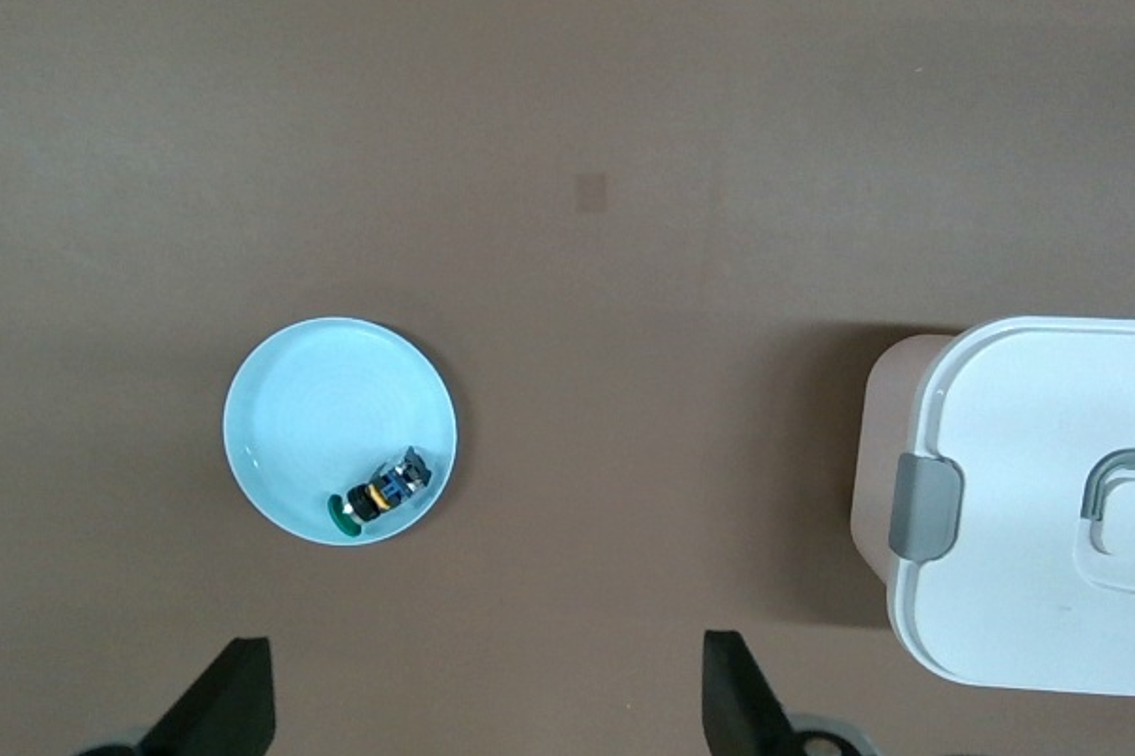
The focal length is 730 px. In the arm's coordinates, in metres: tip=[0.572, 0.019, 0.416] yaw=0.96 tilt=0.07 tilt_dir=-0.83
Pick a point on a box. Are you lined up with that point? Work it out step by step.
Box: at (1013, 478)
Where the gripper would land: (533, 367)
Gap right in the image ≈ 0.287 m
Gap up in the image ≈ -0.049 m
Image right, in the arm's axes = (cos(yaw), sin(yaw)) = (cos(0.96), sin(0.96)) = (0.574, 0.819)
Image up, in the arm's axes = (-sin(yaw), cos(yaw)) = (-0.819, 0.574)
Move = gap right · image right + gap up · image up = 0.287 · (0.574, 0.819) + (-0.049) · (-0.819, 0.574) = (0.205, 0.207) m
Goal = tip + move = (0.572, 0.019) + (0.205, 0.207) = (0.777, 0.226) m
Distance to move = √(0.205² + 0.207²) = 0.291 m
Lined up (within 0.02 m)? 0.291 ≥ 0.02, so no
